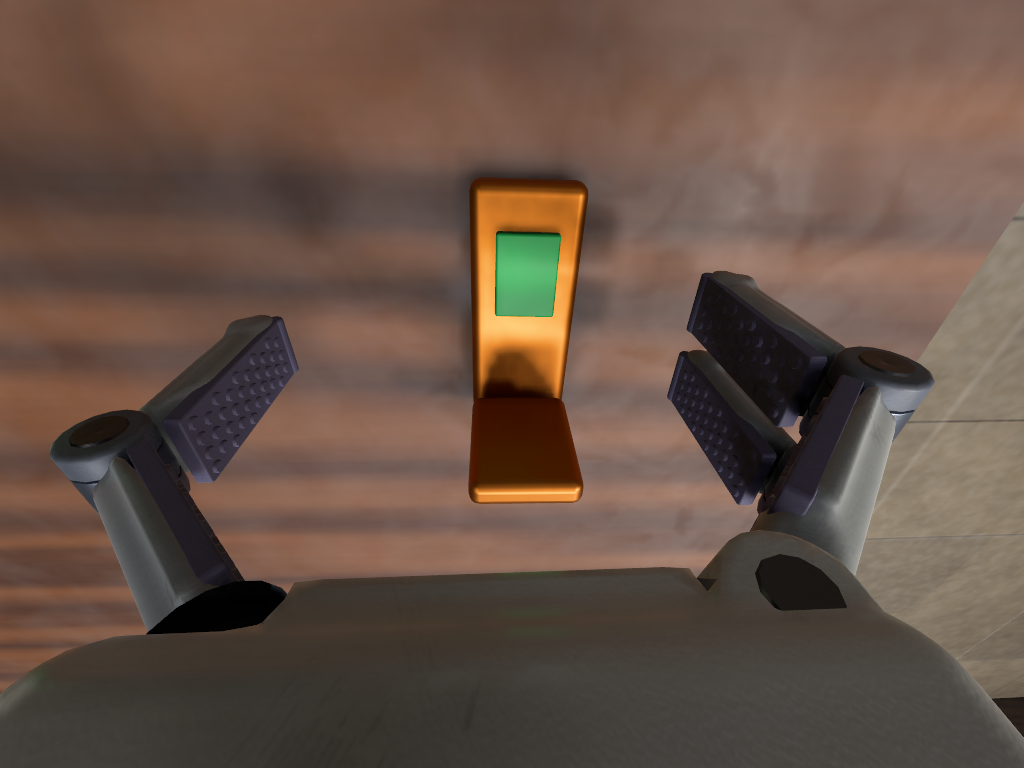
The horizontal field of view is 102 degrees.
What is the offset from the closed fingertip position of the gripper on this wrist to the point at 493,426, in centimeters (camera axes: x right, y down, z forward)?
(-0.1, 3.0, 3.3)

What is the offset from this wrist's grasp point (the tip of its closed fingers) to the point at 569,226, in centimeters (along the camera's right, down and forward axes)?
(2.6, -4.0, 1.3)

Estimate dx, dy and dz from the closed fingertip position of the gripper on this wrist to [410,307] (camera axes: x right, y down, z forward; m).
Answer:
(-0.035, -0.017, 0.038)

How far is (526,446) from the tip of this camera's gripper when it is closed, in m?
0.046

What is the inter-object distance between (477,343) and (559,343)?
0.108 ft

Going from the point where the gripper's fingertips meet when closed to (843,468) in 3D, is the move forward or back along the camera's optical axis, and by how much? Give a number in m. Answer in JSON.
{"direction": "back", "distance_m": 0.073}

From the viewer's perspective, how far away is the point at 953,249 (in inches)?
6.47

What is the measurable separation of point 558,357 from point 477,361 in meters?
0.033

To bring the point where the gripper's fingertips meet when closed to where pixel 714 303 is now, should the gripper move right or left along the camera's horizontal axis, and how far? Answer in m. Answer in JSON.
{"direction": "right", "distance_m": 0.062}

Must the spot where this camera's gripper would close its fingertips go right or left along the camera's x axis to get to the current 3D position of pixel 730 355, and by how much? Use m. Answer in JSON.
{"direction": "right", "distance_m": 0.062}

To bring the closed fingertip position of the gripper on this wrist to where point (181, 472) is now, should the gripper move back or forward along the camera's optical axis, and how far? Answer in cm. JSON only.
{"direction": "back", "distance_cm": 4.1}

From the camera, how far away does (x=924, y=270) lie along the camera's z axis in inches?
6.65

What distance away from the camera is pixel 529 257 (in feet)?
0.471

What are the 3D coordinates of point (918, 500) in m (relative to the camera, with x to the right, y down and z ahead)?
(1.475, 0.423, 1.515)

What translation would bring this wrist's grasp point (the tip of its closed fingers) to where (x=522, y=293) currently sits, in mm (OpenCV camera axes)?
(10, -19, 21)

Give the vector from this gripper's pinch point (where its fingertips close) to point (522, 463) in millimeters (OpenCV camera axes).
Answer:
(10, 41, 18)

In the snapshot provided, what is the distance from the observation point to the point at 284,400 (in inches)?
7.53

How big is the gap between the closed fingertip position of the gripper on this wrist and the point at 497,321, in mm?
33

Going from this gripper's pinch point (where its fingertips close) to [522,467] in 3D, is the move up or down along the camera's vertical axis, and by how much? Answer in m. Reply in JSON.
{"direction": "down", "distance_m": 0.043}

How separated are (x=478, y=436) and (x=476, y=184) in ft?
0.287
